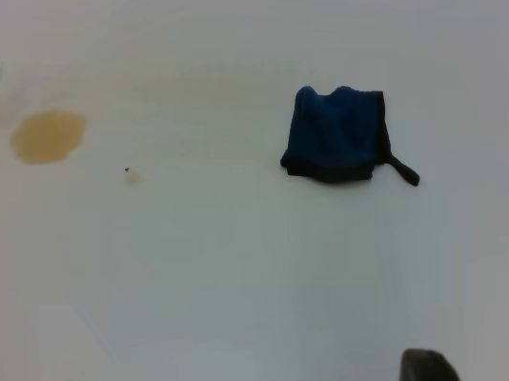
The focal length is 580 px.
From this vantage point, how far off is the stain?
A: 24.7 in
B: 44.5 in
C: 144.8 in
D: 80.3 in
A
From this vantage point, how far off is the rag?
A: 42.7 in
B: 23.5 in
B
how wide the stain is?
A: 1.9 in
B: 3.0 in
B
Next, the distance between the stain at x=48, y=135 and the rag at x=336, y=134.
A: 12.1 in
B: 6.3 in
A
